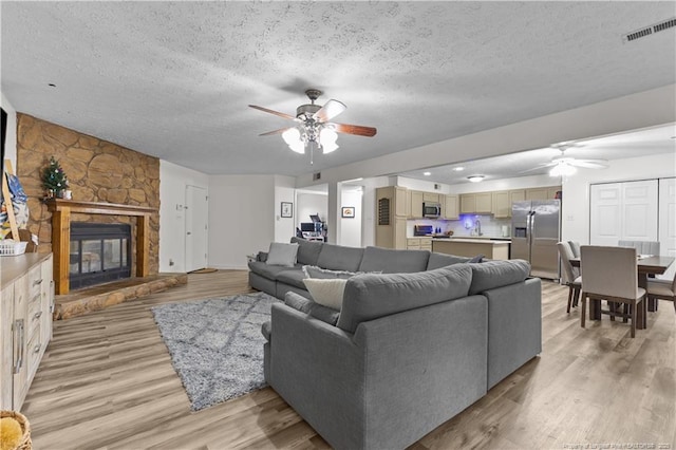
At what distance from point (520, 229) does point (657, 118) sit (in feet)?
14.6

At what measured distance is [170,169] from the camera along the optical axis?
20.5ft

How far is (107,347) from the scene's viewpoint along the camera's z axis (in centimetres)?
282

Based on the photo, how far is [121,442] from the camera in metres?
1.63

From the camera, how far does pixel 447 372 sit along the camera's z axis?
5.75 ft

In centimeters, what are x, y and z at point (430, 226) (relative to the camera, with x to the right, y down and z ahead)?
(249, 4, 840)

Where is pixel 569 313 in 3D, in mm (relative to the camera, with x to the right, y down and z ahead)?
(3018, 1148, 4055)

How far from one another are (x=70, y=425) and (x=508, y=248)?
7.73 m

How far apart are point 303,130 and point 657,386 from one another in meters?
3.43

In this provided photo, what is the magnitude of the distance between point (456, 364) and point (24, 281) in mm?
2681

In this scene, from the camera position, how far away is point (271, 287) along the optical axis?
466 centimetres

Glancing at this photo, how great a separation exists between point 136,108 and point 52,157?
1602 mm

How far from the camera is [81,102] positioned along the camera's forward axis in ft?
10.5

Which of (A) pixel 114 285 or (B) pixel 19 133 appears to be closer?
(B) pixel 19 133

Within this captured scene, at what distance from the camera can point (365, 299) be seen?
148 cm

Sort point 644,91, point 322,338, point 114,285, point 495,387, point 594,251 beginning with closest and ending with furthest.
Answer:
point 322,338, point 495,387, point 644,91, point 594,251, point 114,285

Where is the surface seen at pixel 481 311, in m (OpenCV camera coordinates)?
(0.93, 0.56, 2.02)

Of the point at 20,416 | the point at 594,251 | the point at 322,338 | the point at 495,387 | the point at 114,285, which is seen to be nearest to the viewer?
the point at 20,416

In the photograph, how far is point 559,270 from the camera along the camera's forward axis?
248 inches

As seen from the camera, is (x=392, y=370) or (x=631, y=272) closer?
(x=392, y=370)

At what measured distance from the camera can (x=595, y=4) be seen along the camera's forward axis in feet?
5.75

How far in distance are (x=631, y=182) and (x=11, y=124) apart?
362 inches

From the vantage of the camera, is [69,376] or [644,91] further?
[644,91]
